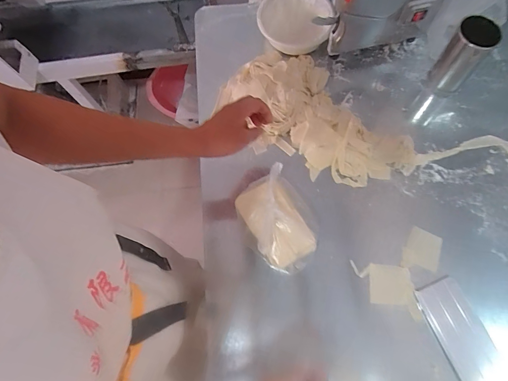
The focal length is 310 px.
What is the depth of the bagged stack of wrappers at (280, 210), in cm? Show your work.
Opposite edges: (256, 180), (297, 267)
Real size ≈ 19.1 cm
Size in the image = sqrt((297 - 256)^2 + (267 - 180)^2) = 96 px
Distance = focal length * real size / size in the image = 310 * 19.1 / 96 = 61.7 cm
